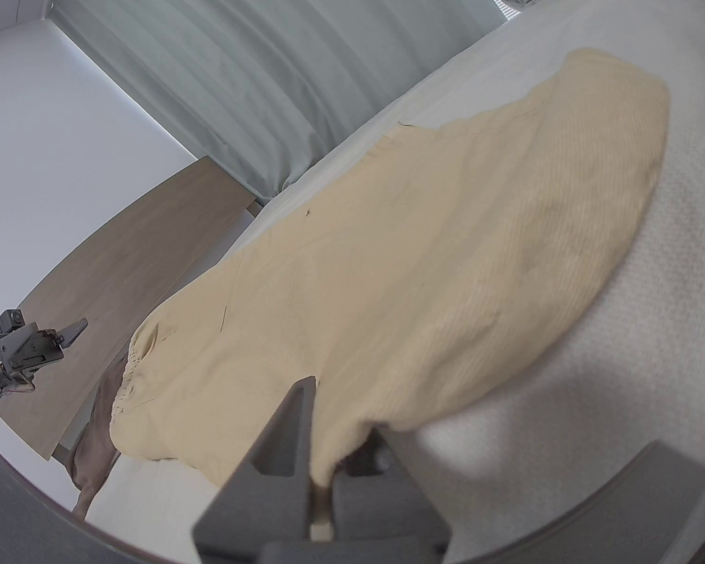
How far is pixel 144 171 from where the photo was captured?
2.852 feet

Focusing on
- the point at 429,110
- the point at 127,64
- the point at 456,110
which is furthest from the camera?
the point at 127,64

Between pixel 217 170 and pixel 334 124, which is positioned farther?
pixel 217 170

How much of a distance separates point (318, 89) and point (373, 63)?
0.844ft

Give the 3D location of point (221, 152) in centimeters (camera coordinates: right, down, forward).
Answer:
(-70.0, -70.0, 109.3)

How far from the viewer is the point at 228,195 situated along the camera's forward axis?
3.720 ft

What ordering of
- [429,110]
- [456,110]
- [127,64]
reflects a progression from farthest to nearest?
[127,64]
[429,110]
[456,110]

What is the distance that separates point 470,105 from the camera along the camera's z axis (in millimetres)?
172

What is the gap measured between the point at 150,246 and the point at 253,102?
0.804 meters

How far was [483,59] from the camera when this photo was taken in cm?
27.1

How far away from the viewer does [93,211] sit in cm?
64.9

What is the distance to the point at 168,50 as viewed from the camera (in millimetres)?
667

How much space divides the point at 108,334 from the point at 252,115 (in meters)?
1.116

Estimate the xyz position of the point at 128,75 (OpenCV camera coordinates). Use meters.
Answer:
(-1.220, -1.137, 0.710)

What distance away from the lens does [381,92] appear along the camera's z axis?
812mm

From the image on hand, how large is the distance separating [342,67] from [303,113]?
0.266 metres

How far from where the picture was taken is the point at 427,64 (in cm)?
69.8

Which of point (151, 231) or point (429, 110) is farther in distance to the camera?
point (151, 231)

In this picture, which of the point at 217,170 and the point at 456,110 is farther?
the point at 217,170

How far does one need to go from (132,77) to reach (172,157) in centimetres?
57.6

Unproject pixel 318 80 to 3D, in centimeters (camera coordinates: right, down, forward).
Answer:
(-11.9, -82.4, 80.4)

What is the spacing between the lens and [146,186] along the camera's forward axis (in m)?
0.865

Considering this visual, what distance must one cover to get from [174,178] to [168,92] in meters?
0.524
